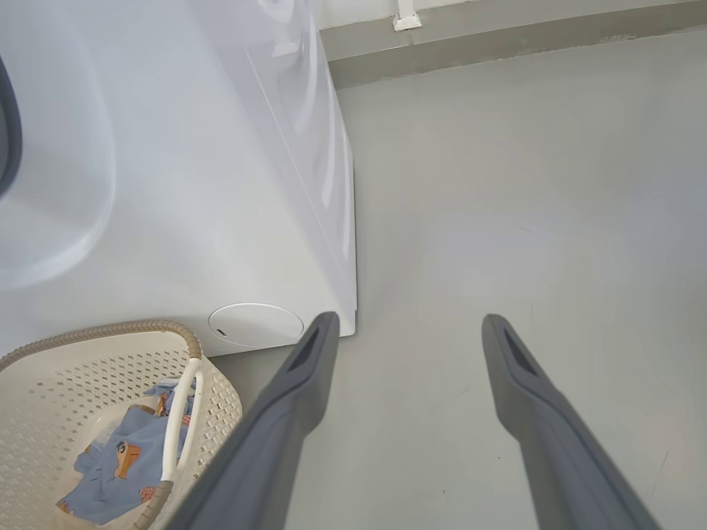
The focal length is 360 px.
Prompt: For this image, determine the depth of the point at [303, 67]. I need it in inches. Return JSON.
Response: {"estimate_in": 15.9}

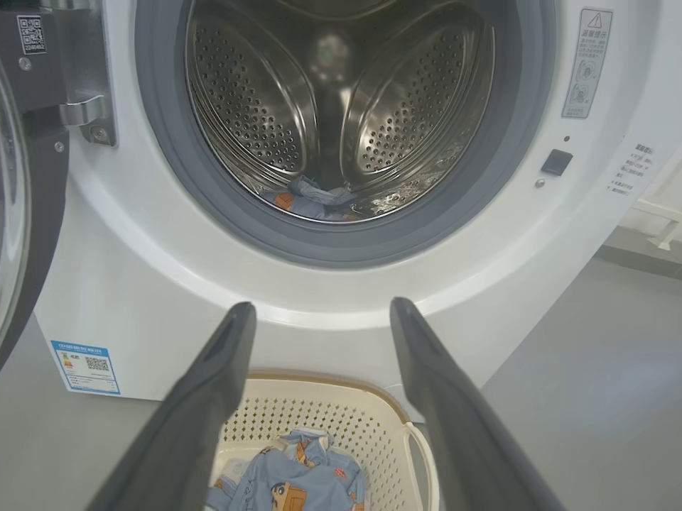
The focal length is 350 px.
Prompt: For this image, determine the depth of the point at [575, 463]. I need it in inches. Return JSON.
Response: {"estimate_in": 23.3}

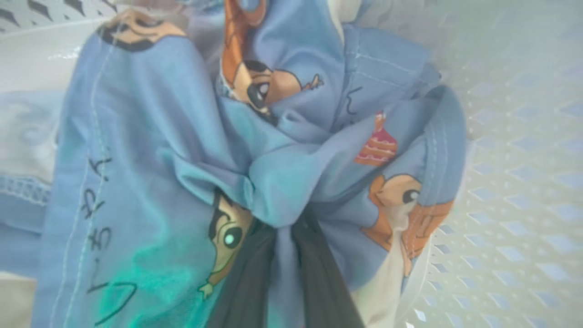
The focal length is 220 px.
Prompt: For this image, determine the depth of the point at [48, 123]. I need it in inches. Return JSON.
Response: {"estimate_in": 3.6}

